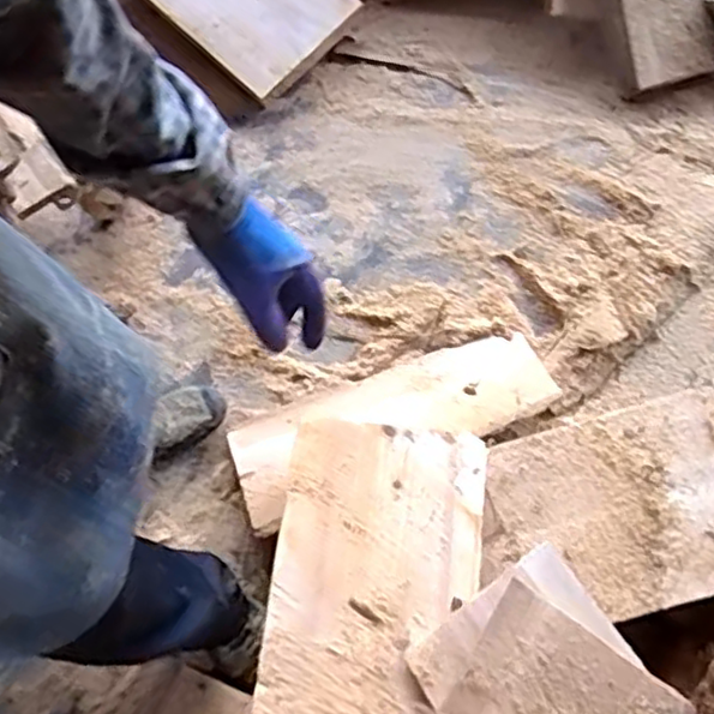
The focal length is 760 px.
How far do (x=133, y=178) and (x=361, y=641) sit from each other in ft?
2.348

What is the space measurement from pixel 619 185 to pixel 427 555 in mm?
774

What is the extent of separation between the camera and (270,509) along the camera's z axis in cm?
119.7

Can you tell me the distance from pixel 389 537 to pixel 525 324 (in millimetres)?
461

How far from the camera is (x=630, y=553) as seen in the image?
1.068 metres

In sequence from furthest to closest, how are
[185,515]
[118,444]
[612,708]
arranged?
[185,515]
[612,708]
[118,444]

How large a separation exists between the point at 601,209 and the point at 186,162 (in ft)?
3.345

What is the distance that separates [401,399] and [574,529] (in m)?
0.347

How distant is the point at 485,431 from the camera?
122.6cm

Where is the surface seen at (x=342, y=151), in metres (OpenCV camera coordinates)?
(-0.023, -0.402, 1.450)

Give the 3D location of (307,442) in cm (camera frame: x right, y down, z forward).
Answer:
(-6.4, 11.7, 111.3)

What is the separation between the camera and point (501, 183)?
1403 millimetres

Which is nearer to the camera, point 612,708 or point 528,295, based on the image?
point 612,708

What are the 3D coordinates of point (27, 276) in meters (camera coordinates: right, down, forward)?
(-0.258, -0.067, 0.631)

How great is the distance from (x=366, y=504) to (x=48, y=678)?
563 millimetres

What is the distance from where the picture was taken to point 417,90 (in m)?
1.470

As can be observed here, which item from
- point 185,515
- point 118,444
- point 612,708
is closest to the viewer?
point 118,444

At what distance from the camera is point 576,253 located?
1336mm

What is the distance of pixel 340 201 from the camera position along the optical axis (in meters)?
1.423

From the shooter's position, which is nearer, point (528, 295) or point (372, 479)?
point (372, 479)

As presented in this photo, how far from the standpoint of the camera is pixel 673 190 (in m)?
1.338

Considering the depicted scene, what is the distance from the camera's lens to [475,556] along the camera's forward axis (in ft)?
3.526

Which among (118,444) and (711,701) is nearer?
(118,444)
